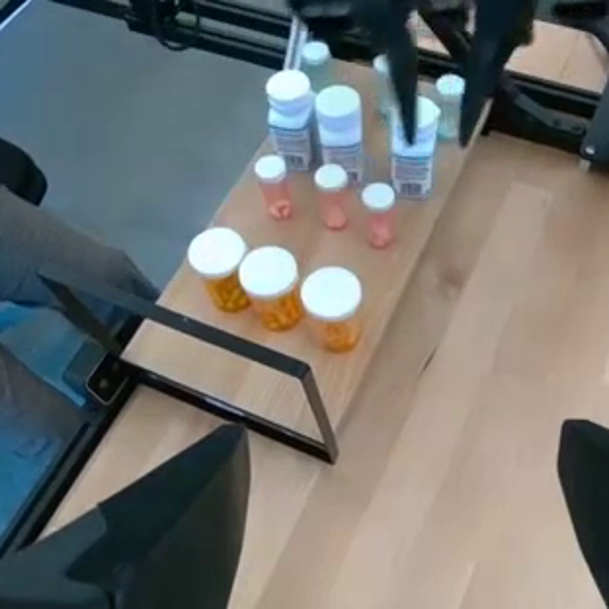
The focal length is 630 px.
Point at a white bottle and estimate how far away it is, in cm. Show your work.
Location: (287, 88)
Edges: (289, 71), (289, 168)
Size in the image = 168 − 71 = 97 px
Actual size ≈ 8.8 cm
Depth = focal length × actual size / size in the image = 630 × 8.8 / 97 = 57.2 cm
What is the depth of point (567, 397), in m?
0.547
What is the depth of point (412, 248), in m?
0.575
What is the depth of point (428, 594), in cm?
48.0
